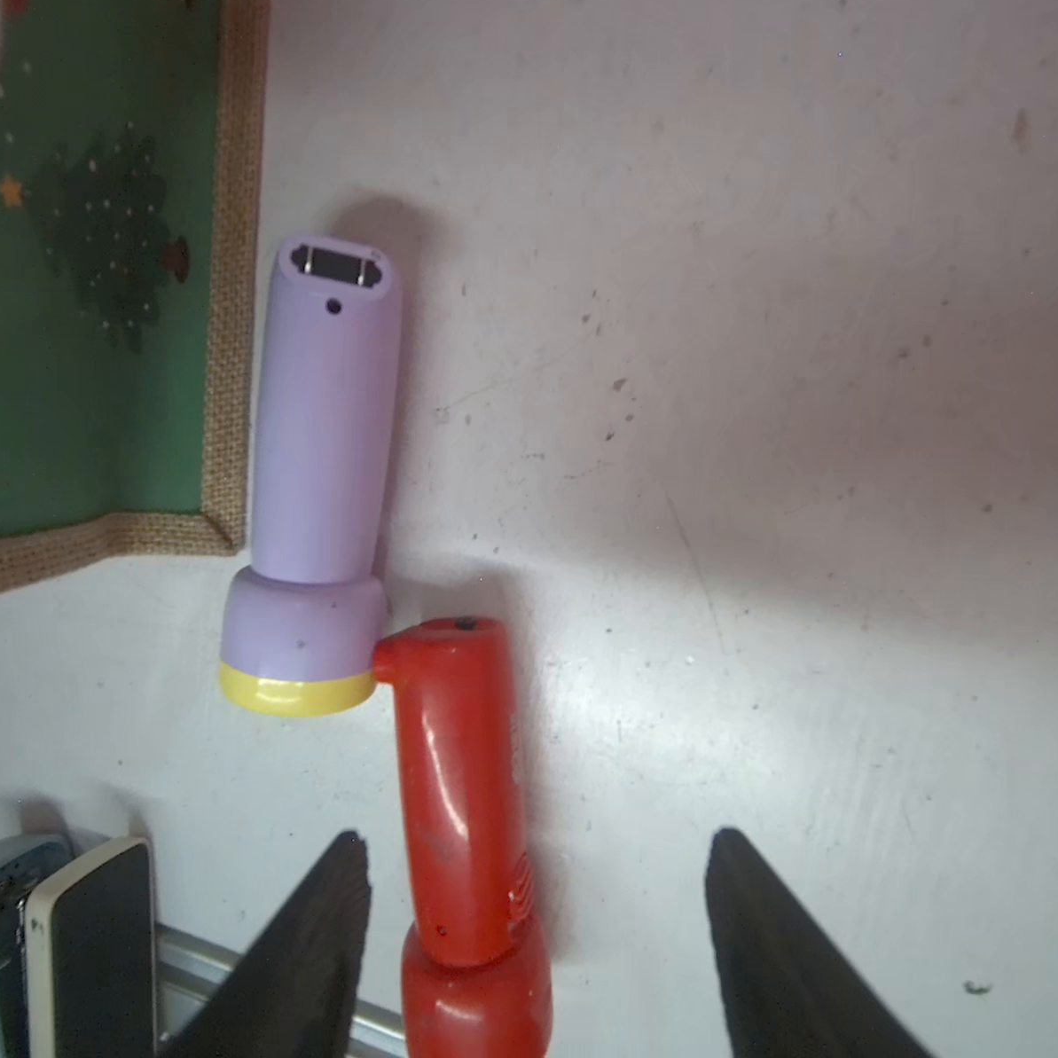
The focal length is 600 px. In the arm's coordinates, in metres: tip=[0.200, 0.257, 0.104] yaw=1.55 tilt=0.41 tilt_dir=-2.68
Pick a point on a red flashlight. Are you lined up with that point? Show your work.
Red flashlight: pixel (460, 794)
Going straight down, the gripper lands at: (602, 669)
Gap right in the image ≈ -0.035 m
Gap up in the image ≈ -0.024 m
Image right, in the arm's axes = (cos(yaw), sin(yaw)) = (cos(1.55), sin(1.55)) = (0.021, 1.000)
Image up, in the arm's axes = (-sin(yaw), cos(yaw)) = (-1.000, 0.021)
Move = gap right × image right + gap up × image up = -0.035 × (0.021, 1.000) + (-0.024) × (-1.000, 0.021) = (0.023, -0.036) m
New position = tip + move = (0.200, 0.257) + (0.023, -0.036) = (0.223, 0.221) m
Distance to move = √(0.023² + (-0.036)²) = 0.043 m
Lined up (within 0.02 m)? 0.043 ≥ 0.02, so no
